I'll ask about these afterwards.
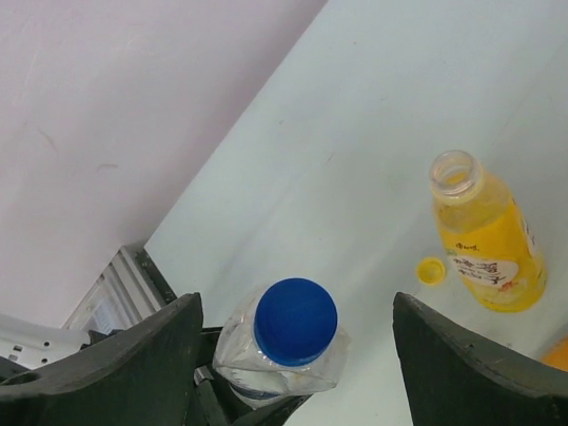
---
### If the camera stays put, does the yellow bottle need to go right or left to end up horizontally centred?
Left

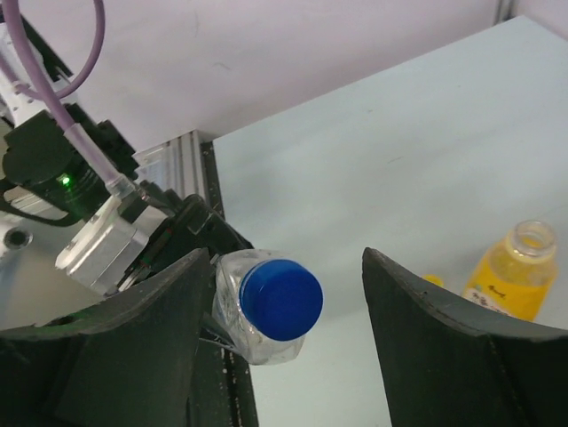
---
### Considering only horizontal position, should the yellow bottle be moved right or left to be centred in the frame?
Left

